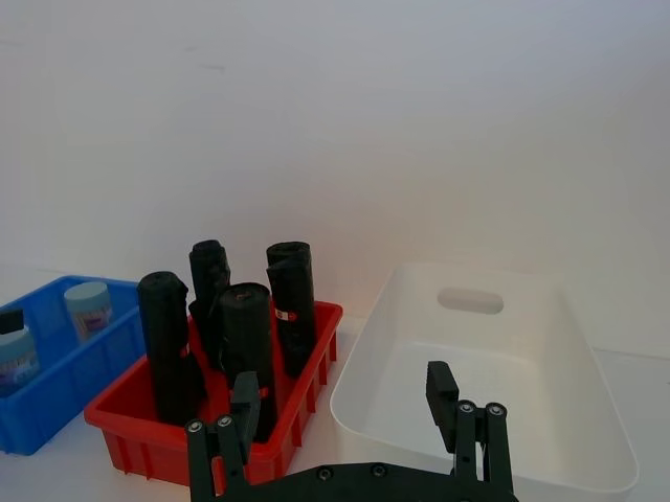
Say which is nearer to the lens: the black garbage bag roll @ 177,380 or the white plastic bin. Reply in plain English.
Between the white plastic bin and the black garbage bag roll @ 177,380, the nearer to the camera turns out to be the black garbage bag roll.
